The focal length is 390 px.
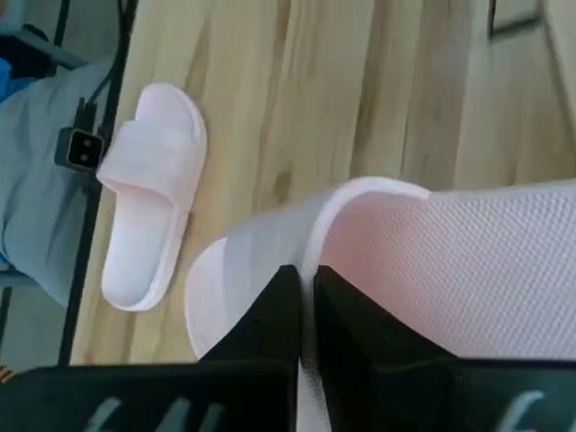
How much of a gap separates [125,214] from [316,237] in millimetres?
368

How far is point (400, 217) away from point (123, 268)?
0.35m

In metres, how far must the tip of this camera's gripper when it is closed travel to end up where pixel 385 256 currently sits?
0.05

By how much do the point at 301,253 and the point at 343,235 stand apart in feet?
0.13

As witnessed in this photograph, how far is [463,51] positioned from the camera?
33.2 centimetres

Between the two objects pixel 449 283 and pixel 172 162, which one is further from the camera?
pixel 172 162

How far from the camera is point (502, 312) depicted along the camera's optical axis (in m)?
0.14

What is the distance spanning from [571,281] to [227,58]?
1.284 ft

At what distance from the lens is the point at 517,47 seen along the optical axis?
316 millimetres

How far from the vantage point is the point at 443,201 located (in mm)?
142

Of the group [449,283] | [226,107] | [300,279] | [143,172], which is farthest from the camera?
[226,107]

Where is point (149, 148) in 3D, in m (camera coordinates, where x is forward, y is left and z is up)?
(0.393, 0.142, 0.069)

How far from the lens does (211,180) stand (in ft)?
1.37

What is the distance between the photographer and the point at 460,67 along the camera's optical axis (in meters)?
0.33

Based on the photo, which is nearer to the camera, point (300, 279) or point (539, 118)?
point (300, 279)

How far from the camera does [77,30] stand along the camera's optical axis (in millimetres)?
1951

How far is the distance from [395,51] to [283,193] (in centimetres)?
16.5

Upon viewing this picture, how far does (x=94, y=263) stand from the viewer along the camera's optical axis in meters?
0.47

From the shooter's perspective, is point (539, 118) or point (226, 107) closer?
point (539, 118)

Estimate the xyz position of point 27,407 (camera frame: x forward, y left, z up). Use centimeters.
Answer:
(3.6, 2.5, -1.8)

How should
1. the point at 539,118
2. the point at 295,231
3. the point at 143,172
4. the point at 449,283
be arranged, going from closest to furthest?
the point at 295,231 → the point at 449,283 → the point at 539,118 → the point at 143,172

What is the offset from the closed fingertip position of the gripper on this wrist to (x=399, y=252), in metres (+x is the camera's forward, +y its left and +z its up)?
(0.039, -0.035, 0.005)

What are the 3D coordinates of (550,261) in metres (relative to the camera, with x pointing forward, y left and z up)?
(0.135, -0.089, -0.015)

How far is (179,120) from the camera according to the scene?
41.3cm

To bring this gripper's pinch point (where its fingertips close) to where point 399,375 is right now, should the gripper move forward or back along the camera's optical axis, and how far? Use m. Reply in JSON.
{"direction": "back", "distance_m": 0.059}

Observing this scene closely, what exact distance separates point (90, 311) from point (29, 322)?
1478mm

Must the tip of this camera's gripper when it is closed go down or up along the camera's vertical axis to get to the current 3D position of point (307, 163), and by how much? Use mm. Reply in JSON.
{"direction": "up", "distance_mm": 69}
